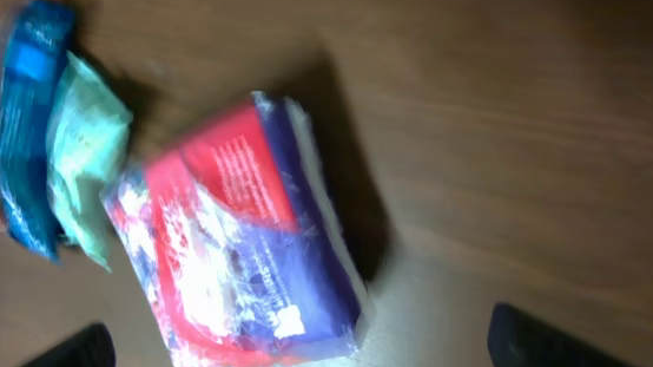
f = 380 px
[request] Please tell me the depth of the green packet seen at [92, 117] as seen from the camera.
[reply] Approximately 9.3 in
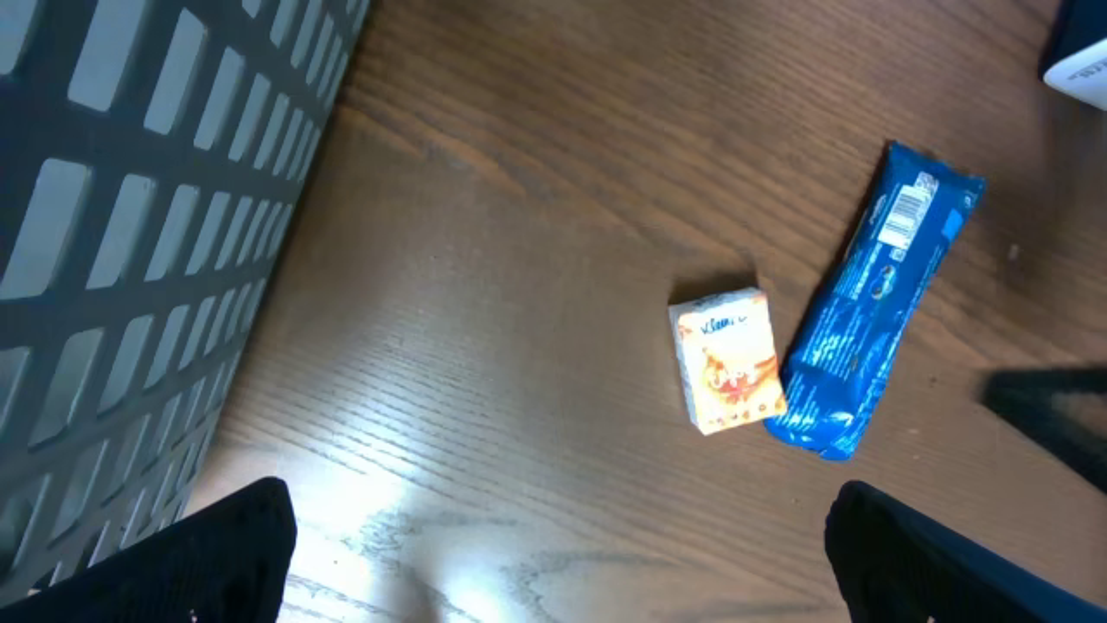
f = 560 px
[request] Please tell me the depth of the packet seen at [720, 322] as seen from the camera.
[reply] Approximately 12.3 in
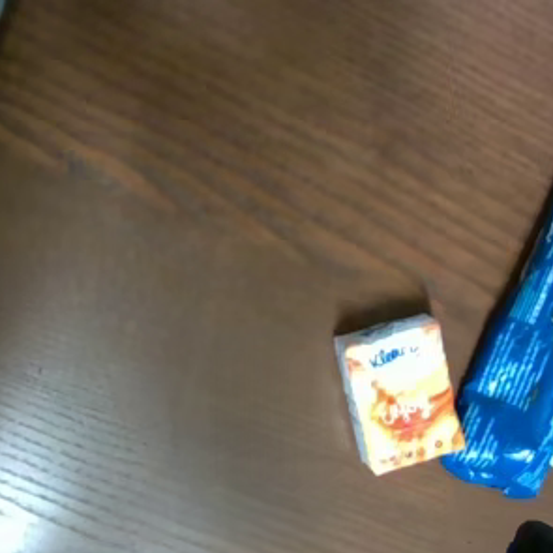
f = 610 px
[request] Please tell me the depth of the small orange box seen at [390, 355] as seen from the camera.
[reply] Approximately 12.3 in
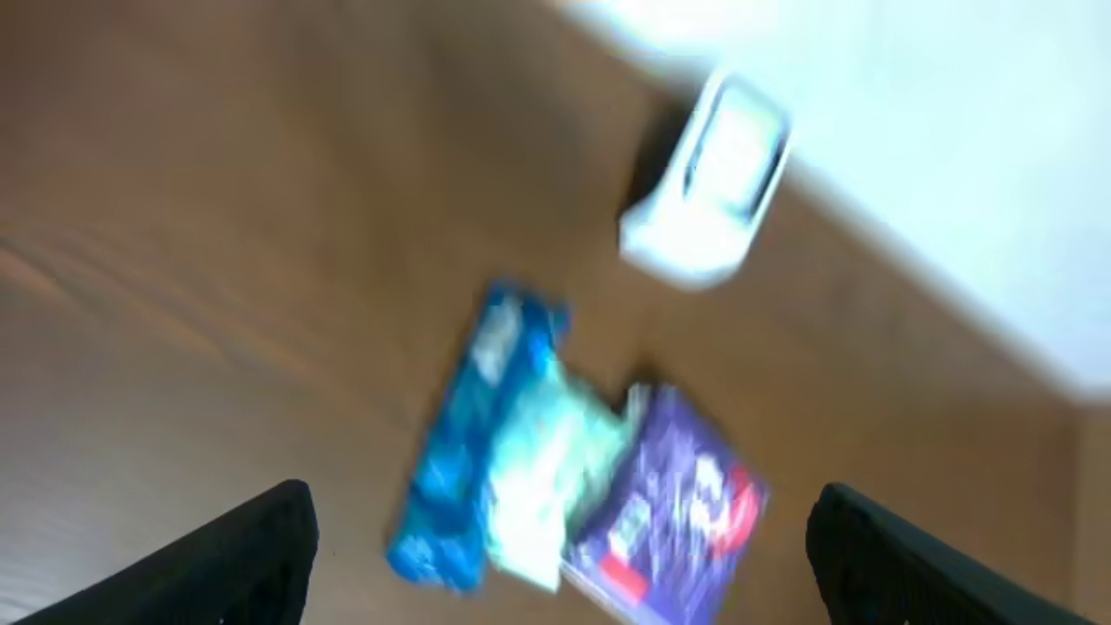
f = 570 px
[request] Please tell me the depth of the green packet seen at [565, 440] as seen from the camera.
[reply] Approximately 14.4 in
